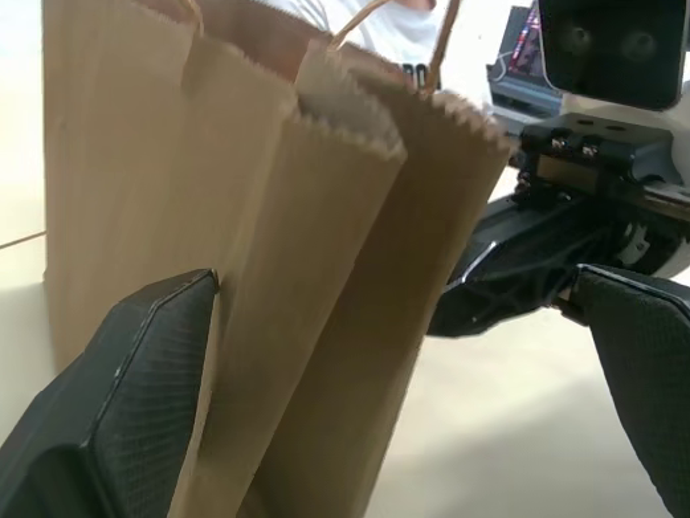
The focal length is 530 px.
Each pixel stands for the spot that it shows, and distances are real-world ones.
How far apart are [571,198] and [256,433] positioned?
0.375ft

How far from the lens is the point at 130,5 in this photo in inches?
4.90

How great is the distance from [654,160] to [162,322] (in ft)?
0.47

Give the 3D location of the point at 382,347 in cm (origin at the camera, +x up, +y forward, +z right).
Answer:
(-1.5, 9.1, 0.6)

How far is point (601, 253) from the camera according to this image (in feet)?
0.49

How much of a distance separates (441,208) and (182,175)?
2.36 inches

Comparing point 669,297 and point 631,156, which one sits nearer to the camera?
point 669,297

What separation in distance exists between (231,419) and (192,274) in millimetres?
28

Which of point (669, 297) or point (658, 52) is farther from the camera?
point (658, 52)

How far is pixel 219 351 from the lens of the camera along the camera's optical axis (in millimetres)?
95

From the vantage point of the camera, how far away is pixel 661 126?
0.16 meters

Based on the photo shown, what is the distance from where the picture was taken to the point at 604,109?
16.9 centimetres

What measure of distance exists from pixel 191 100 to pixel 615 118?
135 millimetres

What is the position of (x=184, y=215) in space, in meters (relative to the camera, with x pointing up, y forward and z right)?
(0.009, 0.112, -0.034)

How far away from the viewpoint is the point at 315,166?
76mm

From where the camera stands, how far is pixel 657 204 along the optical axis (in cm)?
14.4

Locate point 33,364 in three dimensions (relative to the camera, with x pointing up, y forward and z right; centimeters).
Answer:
(-4.2, 20.6, -12.4)

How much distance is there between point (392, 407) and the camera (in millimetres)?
97

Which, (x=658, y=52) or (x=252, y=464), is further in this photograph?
(x=658, y=52)

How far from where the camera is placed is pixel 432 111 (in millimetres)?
76

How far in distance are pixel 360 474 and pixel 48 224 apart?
0.565ft
